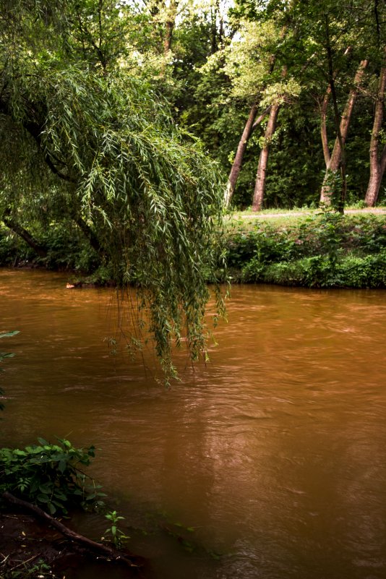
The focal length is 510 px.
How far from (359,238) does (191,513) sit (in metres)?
13.8

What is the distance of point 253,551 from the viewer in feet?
12.1

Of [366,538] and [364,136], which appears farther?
[364,136]

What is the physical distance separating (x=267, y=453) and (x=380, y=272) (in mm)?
11101

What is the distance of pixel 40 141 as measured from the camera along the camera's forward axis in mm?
6445

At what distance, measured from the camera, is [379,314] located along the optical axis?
1191cm

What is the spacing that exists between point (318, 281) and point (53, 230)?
8615mm

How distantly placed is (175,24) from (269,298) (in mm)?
18635

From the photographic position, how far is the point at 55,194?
757 centimetres

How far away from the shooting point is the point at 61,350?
31.0 ft

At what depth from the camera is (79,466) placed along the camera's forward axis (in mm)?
4980

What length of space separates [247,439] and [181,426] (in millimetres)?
798

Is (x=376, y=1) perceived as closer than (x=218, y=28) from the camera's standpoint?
Yes

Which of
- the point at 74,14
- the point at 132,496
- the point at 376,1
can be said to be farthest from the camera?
the point at 74,14

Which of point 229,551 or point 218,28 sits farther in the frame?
point 218,28

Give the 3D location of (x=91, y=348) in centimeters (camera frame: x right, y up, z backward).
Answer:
(-192, -112, -966)

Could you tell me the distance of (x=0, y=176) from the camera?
22.4 ft

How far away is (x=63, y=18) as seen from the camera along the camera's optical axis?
20.7ft

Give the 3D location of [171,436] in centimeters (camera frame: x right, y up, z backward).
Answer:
(-24, -163, -570)

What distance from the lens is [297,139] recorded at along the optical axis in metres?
32.6

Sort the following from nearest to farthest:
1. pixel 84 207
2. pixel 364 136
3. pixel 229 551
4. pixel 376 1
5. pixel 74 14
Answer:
pixel 229 551
pixel 84 207
pixel 376 1
pixel 74 14
pixel 364 136

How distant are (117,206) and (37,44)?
7.95ft

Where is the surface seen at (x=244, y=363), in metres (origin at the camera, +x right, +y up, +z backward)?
(0.86, -1.23, -8.47)
